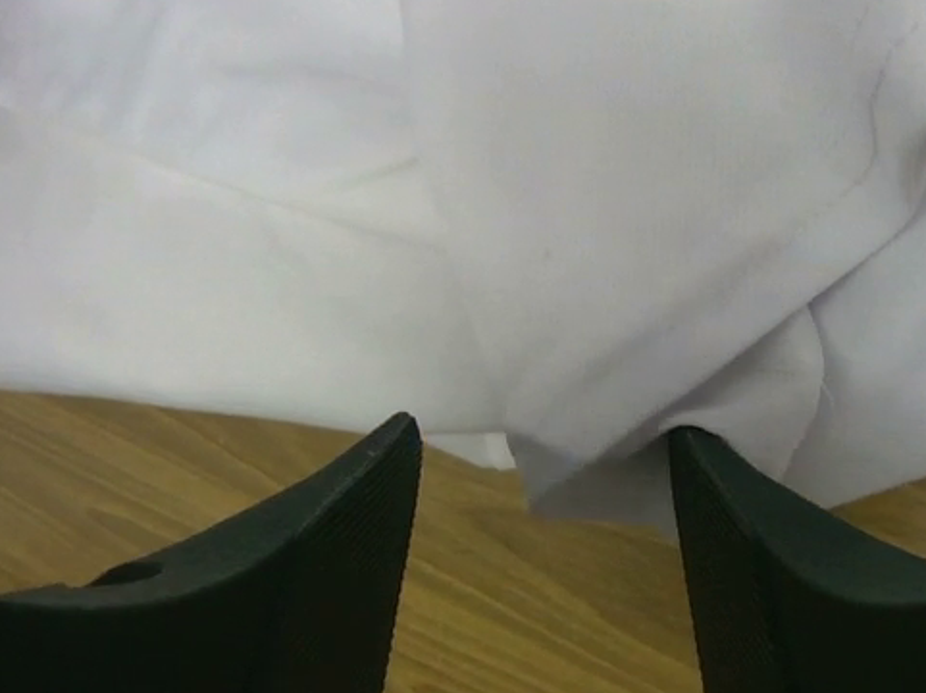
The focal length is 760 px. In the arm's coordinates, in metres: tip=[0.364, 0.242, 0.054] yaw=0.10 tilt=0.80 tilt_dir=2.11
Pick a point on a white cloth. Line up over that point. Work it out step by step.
White cloth: pixel (586, 160)
Where the gripper would land: (540, 429)
Gap right in the picture ≈ 0.009 m
Gap up in the picture ≈ 0.052 m
Picture right, in the arm's axes = (cos(yaw), sin(yaw)) = (cos(0.10), sin(0.10)) = (0.995, 0.100)
Picture up, in the arm's axes = (-sin(yaw), cos(yaw)) = (-0.100, 0.995)
Move = gap right × picture right + gap up × picture up = 0.009 × (0.995, 0.100) + 0.052 × (-0.100, 0.995) = (0.004, 0.053) m
Goal = tip + move = (0.364, 0.242) + (0.004, 0.053) = (0.368, 0.295) m
Distance to move = √(0.004² + 0.053²) = 0.053 m
Lined up before moving (within 0.02 m)? 0.053 ≥ 0.02, so no
